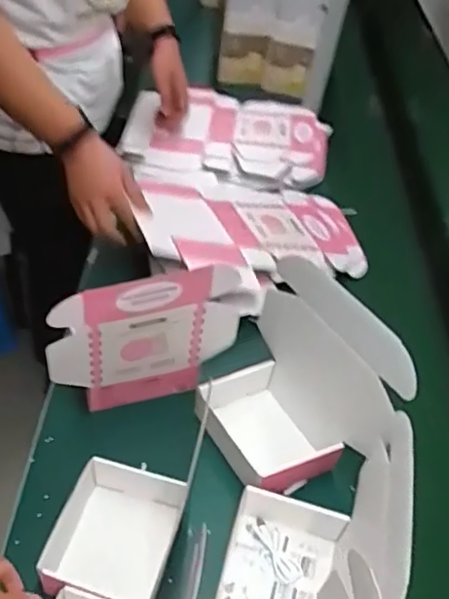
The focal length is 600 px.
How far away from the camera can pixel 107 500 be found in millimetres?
703

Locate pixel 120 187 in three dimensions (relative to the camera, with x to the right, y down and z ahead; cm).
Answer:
(-16.9, -17.2, 96.8)

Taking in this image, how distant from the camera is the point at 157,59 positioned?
1.213 metres

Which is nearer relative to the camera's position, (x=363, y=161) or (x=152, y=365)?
(x=152, y=365)

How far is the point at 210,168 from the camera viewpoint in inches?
48.60

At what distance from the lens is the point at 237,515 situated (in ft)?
2.280

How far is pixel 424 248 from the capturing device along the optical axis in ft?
4.803

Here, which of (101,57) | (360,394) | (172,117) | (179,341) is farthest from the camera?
(172,117)

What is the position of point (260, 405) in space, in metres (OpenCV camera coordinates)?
(0.049, 0.155, 0.860)

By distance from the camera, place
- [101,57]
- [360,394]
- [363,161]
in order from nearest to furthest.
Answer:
[360,394] < [101,57] < [363,161]

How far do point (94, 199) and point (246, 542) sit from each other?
58.8cm

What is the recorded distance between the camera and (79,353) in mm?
708

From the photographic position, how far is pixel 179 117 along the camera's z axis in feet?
4.099

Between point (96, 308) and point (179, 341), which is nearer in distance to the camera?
point (96, 308)

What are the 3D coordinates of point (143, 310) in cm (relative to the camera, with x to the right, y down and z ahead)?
(-9.8, 1.5, 70.4)

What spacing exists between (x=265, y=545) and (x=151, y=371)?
26.4 cm

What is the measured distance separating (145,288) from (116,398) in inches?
7.62

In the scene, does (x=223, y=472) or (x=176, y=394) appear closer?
(x=223, y=472)

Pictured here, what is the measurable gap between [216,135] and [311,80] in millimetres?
300

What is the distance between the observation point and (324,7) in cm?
140.8

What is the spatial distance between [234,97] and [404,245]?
0.518 metres

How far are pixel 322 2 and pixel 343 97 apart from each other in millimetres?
195

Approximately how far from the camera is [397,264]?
1.501m
